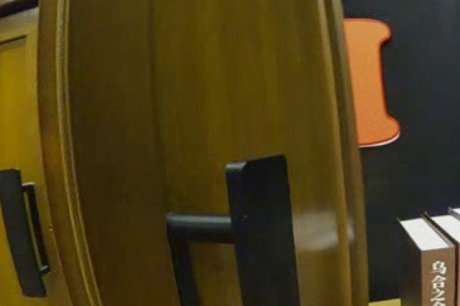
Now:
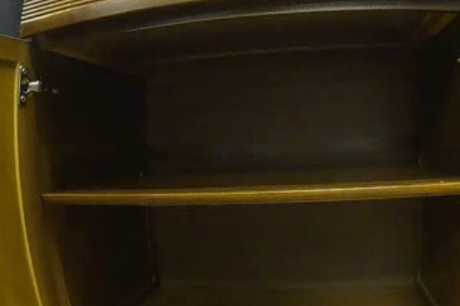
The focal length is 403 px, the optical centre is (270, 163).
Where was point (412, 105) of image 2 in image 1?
hidden
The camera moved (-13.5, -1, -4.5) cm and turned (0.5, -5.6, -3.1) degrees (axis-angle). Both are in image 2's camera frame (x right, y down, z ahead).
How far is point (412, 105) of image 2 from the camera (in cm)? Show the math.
In image 1: hidden, so can't triangulate
Depth by eye ~ 81.4 cm
